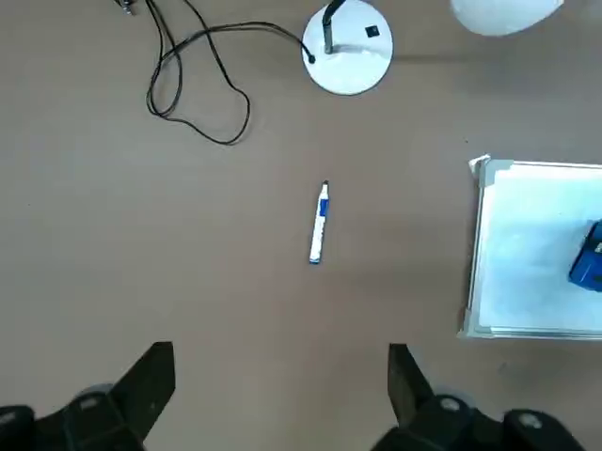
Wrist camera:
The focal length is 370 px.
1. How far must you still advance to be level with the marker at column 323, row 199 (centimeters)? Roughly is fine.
45 cm
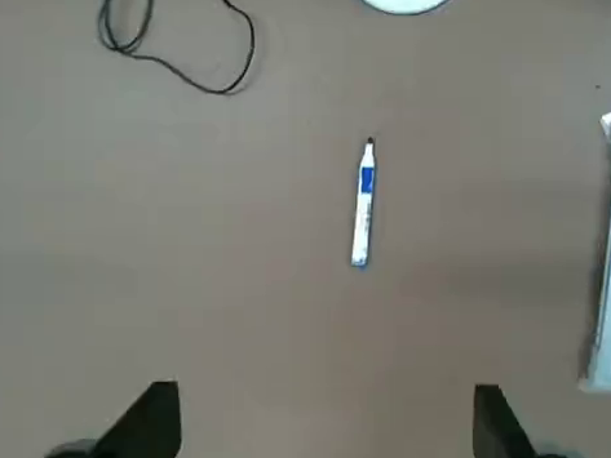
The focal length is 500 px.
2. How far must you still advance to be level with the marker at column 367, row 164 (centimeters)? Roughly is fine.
39 cm
